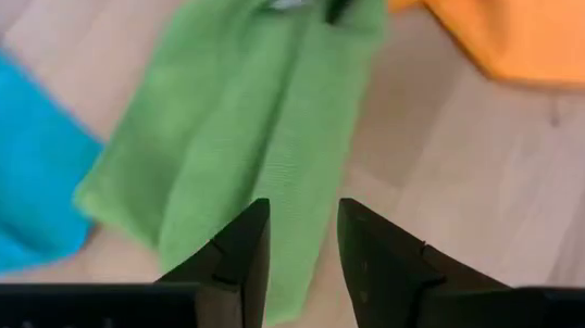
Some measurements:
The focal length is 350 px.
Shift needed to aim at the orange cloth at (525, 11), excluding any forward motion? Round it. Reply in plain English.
I'd say 0.15m right and 0.07m up.
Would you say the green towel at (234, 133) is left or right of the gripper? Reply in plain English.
Looks like left.
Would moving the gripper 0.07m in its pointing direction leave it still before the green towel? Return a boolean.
True
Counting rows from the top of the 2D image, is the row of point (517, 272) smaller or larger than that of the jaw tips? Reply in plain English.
The row number is larger for point (517, 272).
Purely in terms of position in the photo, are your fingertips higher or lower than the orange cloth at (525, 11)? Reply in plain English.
The fingertips are lower in the photo.
